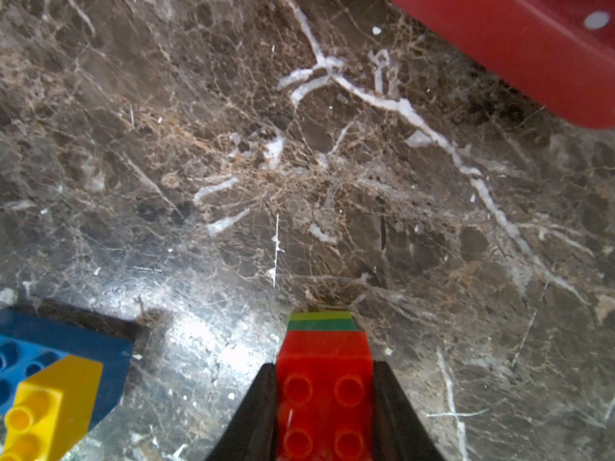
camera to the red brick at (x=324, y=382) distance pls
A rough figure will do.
Approx. 8 cm
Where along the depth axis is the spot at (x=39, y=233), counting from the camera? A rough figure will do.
Approx. 14 cm
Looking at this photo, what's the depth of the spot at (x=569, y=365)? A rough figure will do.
Approx. 14 cm
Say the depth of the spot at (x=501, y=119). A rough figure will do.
Approx. 13 cm
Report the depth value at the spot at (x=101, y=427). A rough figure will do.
Approx. 14 cm
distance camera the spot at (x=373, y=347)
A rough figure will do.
Approx. 14 cm
